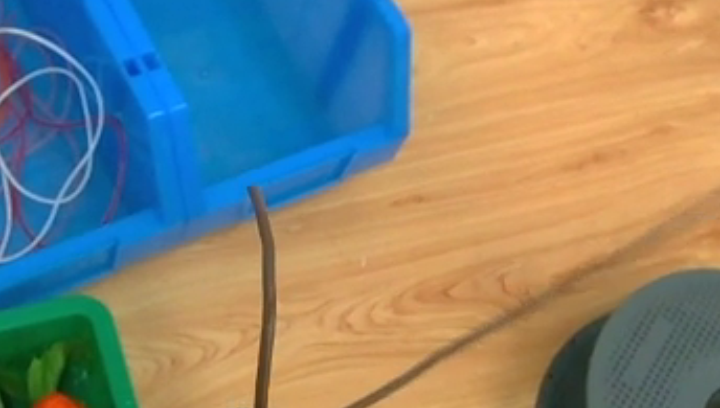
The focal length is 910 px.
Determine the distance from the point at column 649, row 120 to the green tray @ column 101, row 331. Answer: Best guess: 44.5 cm.
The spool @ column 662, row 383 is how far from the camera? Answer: Estimated at 52.1 cm.
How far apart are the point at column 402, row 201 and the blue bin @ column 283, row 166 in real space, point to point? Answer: Roughly 10.9 cm.
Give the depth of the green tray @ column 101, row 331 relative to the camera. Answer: Looks like 44.8 cm.
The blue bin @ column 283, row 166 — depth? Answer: I'd say 53.2 cm.
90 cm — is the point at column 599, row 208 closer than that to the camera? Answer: Yes
